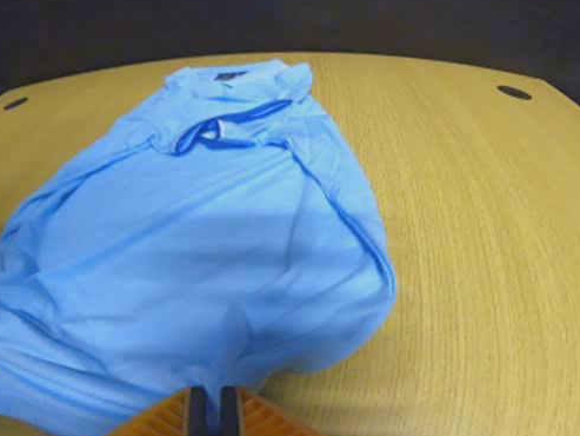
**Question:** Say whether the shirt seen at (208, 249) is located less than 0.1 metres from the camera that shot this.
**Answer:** No

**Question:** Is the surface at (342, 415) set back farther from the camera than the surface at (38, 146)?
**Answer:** No

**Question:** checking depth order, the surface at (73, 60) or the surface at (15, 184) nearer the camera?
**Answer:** surface at (15, 184)

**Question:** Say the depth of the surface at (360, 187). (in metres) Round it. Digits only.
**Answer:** 0.30

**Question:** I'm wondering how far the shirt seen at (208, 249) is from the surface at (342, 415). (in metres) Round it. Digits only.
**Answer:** 0.15

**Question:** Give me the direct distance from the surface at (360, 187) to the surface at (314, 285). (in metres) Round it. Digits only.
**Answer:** 0.12

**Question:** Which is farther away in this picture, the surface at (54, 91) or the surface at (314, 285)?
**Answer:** surface at (54, 91)

